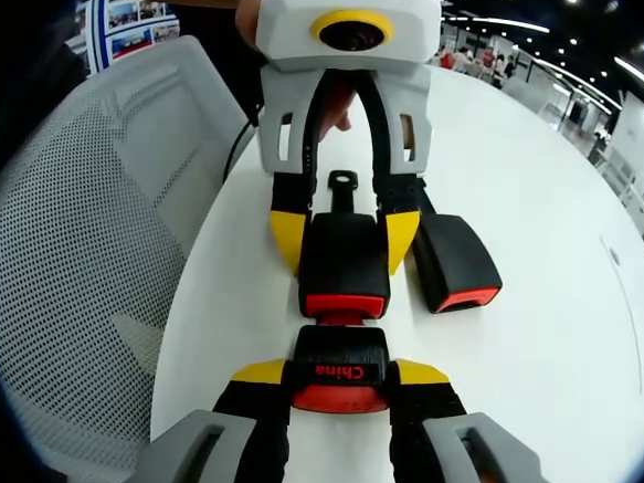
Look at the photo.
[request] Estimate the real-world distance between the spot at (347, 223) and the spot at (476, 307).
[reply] about 0.120 metres
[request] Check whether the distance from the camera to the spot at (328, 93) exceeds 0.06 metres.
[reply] yes
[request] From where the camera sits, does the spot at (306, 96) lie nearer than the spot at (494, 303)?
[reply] yes
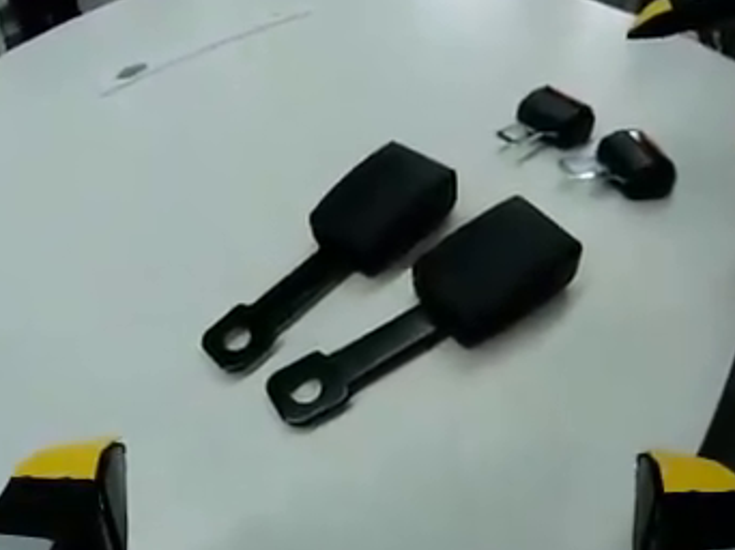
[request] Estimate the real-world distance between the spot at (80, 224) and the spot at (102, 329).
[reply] about 0.099 metres
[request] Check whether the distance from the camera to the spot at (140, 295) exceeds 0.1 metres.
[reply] yes
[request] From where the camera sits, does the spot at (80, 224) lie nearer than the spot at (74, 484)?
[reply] no
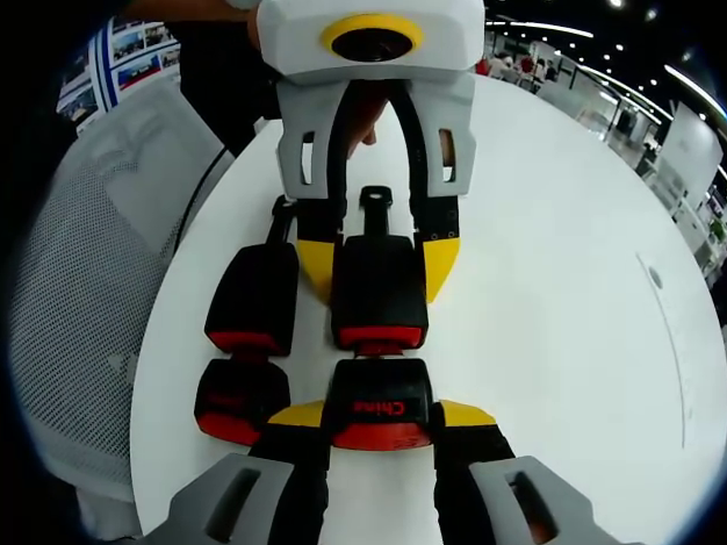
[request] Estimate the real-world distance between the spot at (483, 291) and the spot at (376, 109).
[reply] about 0.148 metres
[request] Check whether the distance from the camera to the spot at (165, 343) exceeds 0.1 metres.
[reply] yes
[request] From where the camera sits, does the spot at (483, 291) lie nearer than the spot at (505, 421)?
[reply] no
